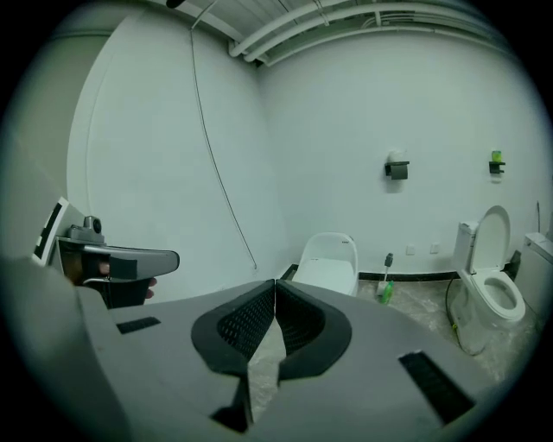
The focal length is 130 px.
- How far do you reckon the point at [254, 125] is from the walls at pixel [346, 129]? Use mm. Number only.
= 796
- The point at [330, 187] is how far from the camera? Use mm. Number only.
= 1090
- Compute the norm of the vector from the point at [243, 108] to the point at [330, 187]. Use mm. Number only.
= 1044
